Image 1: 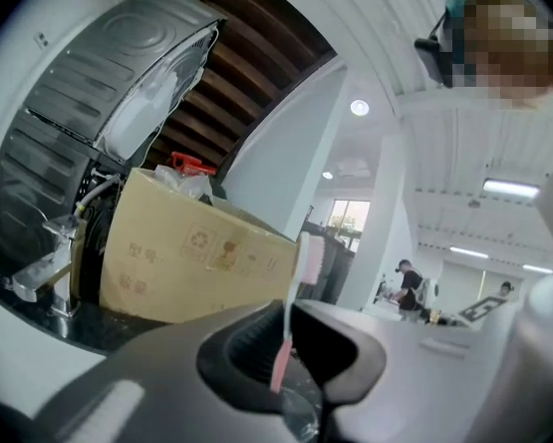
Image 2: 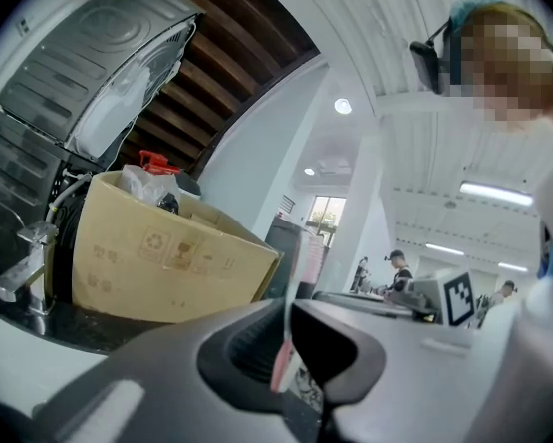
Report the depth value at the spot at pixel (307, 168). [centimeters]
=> 253.9 centimeters
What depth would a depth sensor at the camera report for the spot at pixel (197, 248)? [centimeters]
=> 31.7 centimeters
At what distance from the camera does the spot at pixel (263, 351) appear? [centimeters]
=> 7.4 centimeters
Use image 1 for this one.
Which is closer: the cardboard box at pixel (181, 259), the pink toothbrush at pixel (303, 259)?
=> the pink toothbrush
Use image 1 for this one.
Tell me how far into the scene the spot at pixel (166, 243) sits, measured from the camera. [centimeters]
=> 24.8 centimeters
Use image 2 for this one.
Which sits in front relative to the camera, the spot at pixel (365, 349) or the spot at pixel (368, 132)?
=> the spot at pixel (365, 349)
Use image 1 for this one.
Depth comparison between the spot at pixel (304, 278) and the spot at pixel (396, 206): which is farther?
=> the spot at pixel (396, 206)
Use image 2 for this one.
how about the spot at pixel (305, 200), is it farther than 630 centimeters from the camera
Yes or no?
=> no
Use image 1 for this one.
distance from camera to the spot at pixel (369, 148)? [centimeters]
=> 172.9 centimeters
